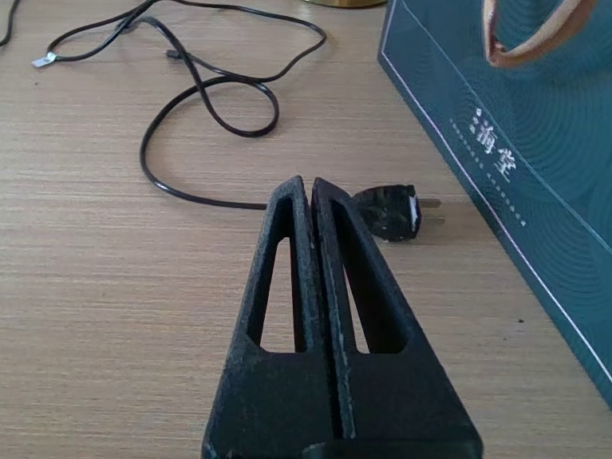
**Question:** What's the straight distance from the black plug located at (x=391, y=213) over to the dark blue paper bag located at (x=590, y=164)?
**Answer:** The Euclidean distance from the black plug located at (x=391, y=213) to the dark blue paper bag located at (x=590, y=164) measures 93 millimeters.

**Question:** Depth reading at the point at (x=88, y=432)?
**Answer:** The camera is separated from the point at (x=88, y=432) by 205 millimeters.

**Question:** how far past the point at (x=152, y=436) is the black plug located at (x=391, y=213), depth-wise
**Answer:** Along the viewing axis, the black plug located at (x=391, y=213) lies beyond the point at (x=152, y=436) by 70 millimeters.

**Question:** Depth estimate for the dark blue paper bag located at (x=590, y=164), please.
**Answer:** The distance from the camera to the dark blue paper bag located at (x=590, y=164) is 221 millimeters.

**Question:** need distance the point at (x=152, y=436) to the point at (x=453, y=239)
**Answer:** The point at (x=152, y=436) and the point at (x=453, y=239) are 181 millimeters apart.

